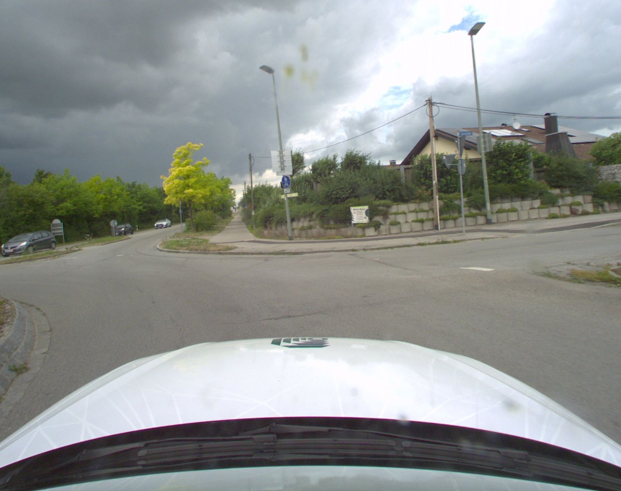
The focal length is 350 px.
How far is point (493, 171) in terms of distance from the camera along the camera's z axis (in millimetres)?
16050

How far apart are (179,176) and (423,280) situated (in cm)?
2634

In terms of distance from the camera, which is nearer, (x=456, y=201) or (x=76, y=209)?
(x=456, y=201)

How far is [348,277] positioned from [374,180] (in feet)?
33.6

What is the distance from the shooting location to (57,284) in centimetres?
895

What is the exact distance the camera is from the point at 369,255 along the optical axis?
10.4 metres

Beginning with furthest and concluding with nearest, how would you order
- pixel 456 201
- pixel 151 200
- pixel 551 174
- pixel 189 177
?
pixel 151 200 → pixel 189 177 → pixel 551 174 → pixel 456 201

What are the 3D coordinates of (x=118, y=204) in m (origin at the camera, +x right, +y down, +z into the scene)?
(-25.15, -5.31, 43.88)

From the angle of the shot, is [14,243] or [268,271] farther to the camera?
[14,243]

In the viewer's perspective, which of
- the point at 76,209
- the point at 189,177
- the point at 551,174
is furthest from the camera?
the point at 76,209

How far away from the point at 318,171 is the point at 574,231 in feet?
36.1

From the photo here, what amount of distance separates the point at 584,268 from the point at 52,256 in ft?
72.0

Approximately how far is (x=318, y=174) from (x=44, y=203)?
28483 mm

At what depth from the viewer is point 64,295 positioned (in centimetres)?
748

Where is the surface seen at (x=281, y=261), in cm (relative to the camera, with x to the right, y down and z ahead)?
(-90, 45, 1049)

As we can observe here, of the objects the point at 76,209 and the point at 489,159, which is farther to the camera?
the point at 76,209

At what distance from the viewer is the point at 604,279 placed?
586 cm

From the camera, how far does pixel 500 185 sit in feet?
50.8

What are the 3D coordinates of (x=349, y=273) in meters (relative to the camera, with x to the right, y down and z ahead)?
(0.86, 0.59, 7.83)

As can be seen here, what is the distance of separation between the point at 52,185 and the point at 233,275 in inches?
1460

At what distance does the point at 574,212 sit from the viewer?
51.3ft

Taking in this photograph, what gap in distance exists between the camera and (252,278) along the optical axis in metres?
8.01

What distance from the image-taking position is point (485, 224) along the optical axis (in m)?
15.0
